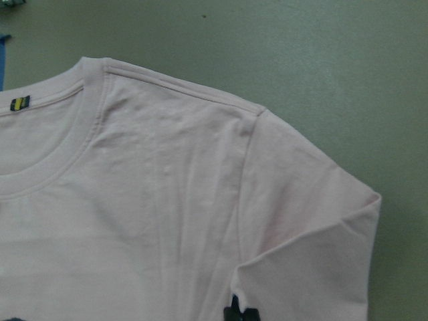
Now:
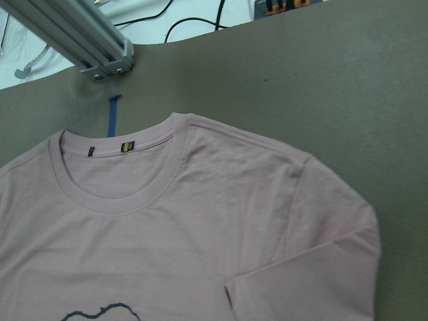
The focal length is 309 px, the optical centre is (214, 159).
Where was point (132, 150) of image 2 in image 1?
[26, 107]
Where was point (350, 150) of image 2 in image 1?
[311, 100]
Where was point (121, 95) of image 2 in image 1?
[10, 36]
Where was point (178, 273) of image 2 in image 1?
[95, 269]
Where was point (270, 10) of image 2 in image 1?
out of view
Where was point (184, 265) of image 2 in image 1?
[104, 258]
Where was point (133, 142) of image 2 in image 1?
[28, 97]
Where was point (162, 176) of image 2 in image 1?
[70, 142]
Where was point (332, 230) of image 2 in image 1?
[294, 199]
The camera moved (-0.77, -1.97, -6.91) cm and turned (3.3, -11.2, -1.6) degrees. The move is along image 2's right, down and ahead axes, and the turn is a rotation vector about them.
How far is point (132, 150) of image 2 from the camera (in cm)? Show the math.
Match in image 1: (26, 107)
Lens distortion: small
With the camera's turn undone = (26, 107) rotated by (-3.3, 11.2, 1.6) degrees = (103, 125)
Shift in x = 103 − 132 = -29 px
Pixels from centre = 103 − 214 = -111 px
Depth = (focal length × move right − pixels from centre × move ahead) / shift = (309 × (-0.77) − (-111) × (-6.91)) / (-29) = (-237.93 − 767.01) / (-29) = -1004.94 / (-29) = 34.7 cm
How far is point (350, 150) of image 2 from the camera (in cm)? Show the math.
Match in image 1: (311, 100)
Lens distortion: small
With the camera's turn undone = (311, 100) rotated by (-3.3, 11.2, 1.6) degrees = (383, 118)
Shift in x = 383 − 350 = 33 px
Pixels from centre = 383 − 214 = 169 px
Depth = (focal length × move right − pixels from centre × move ahead) / shift = (309 × (-0.77) − 169 × (-6.91)) / 33 = (-237.93 − (-1167.79)) / 33 = 929.86 / 33 = 28.2 cm
